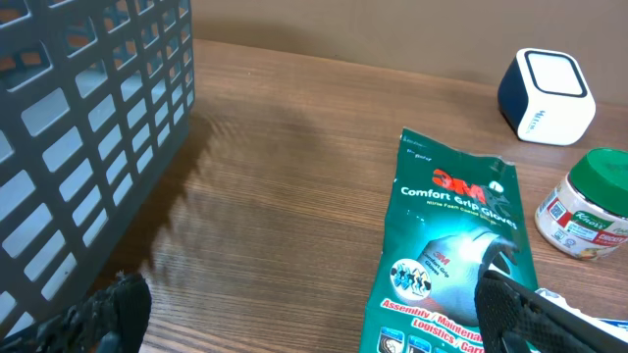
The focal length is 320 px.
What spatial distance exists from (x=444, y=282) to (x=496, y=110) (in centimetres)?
36.9

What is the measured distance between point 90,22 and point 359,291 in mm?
251

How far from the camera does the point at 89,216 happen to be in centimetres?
20.2

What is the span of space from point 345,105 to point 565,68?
0.31 m

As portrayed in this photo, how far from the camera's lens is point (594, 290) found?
0.901 feet

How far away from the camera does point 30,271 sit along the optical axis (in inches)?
6.71

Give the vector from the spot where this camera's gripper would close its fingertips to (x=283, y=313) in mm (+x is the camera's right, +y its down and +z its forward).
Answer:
(-23, 67, 140)

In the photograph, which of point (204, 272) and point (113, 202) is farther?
point (204, 272)

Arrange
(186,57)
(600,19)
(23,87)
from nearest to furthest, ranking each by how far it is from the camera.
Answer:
(23,87) → (186,57) → (600,19)

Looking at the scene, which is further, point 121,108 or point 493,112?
point 493,112

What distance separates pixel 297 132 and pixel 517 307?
0.35 m

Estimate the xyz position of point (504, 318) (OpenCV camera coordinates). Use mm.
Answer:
(47, 35, 79)

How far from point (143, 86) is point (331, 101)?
282mm

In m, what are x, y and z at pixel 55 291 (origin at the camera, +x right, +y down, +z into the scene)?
(-0.152, 0.067, 0.184)

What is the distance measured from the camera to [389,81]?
1.769 feet

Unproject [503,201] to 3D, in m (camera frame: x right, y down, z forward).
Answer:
(0.196, 0.025, 0.327)

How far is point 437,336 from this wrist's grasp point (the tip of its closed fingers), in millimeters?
160

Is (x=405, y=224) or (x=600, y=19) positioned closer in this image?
(x=405, y=224)

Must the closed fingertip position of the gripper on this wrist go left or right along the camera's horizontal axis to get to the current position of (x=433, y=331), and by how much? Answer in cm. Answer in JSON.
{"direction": "right", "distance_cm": 8.1}

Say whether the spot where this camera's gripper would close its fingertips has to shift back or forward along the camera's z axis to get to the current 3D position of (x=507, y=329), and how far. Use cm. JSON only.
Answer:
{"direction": "back", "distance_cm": 1.7}

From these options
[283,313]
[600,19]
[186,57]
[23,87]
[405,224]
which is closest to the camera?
[23,87]

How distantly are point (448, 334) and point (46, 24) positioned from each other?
0.930 ft

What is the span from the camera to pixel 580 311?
258mm

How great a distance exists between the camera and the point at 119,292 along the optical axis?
7.9 centimetres

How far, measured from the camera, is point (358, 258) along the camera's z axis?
277 mm

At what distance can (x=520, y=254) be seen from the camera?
10.89 inches

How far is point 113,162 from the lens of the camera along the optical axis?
0.714ft
